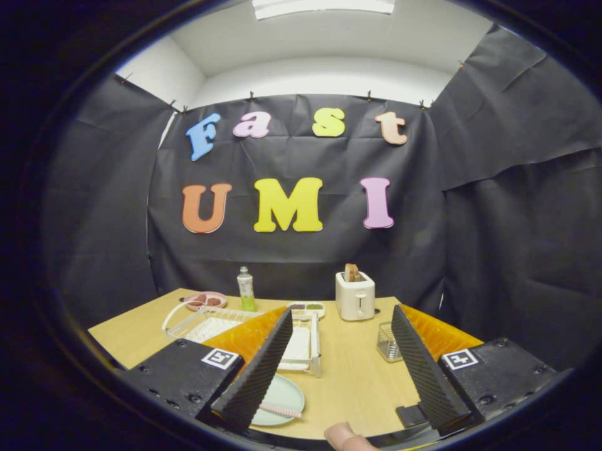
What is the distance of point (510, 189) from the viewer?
0.431 meters

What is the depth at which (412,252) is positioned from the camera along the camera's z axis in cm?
96.9

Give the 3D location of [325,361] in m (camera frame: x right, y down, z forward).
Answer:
(0.038, 0.395, 0.400)

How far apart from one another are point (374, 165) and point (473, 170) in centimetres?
55.0

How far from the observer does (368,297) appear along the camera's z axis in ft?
2.078

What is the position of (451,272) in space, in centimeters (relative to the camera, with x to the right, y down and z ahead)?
(80.3, 29.7, 84.9)

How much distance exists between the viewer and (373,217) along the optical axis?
3.302 feet

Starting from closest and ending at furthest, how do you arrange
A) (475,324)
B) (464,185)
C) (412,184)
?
(475,324) → (464,185) → (412,184)

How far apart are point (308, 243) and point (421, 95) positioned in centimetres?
153.3

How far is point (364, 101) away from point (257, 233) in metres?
1.184

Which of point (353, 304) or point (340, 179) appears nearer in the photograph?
point (353, 304)

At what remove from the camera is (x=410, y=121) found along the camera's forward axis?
3.387 ft

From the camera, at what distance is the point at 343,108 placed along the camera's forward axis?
3.504 ft

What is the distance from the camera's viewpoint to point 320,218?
40.26 inches

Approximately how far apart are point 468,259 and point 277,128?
1.322m

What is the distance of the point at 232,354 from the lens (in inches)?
2.82

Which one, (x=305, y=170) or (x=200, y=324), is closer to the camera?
(x=200, y=324)

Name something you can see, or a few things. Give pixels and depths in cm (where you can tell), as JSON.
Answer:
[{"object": "pink striped handle", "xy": [281, 411]}, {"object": "pink plate", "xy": [205, 301], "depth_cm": 79.7}, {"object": "small tray", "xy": [307, 307], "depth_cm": 78.3}, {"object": "wooden table", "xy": [353, 376], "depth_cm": 31.8}, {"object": "small wire basket", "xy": [387, 342]}, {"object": "white toaster", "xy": [355, 296], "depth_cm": 63.6}]
